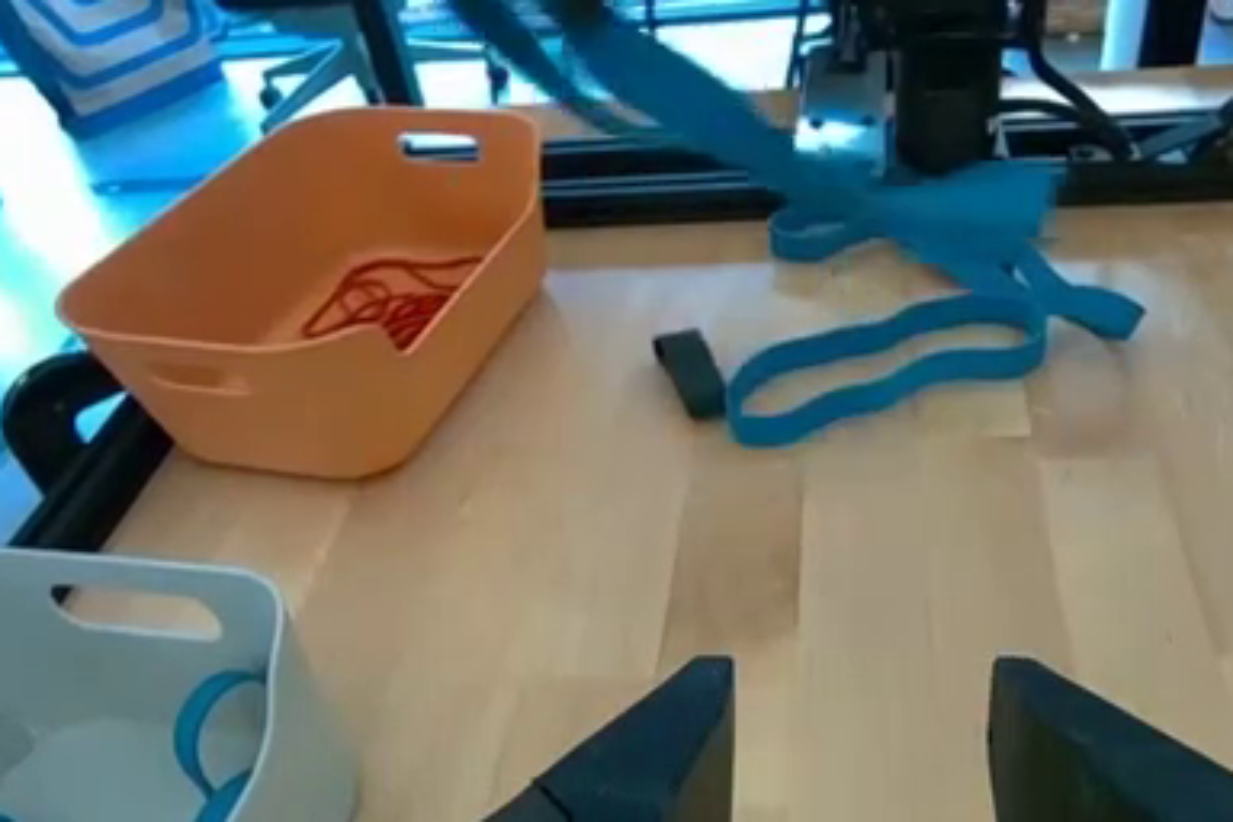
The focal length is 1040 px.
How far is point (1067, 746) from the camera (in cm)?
8.4
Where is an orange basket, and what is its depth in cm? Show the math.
Location: (293, 316)
Endpoints: (164, 427), (538, 144)
Apparent size = √((538 − 164)² + (427 − 144)²) = 469 px
Physical size ≈ 21.5 cm
Distance = focal length × physical size ÷ apparent size = 1040 × 21.5 ÷ 469 = 47.7 cm
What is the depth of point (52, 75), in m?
2.819
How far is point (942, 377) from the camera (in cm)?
45.0
